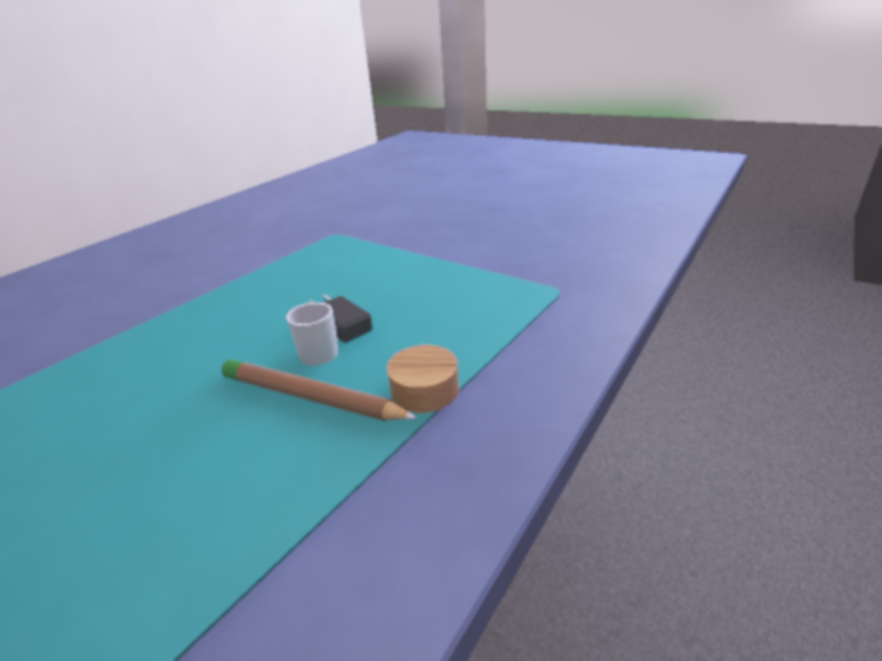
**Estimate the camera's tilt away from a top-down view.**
~58°

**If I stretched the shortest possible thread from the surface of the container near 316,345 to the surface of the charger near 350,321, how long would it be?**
~0.5cm

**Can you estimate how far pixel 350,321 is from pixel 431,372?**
~9.6cm

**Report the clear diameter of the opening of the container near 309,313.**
~2.8cm

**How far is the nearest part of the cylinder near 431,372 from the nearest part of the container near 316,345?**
~5.5cm

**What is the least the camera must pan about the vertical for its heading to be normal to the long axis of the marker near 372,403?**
~25°

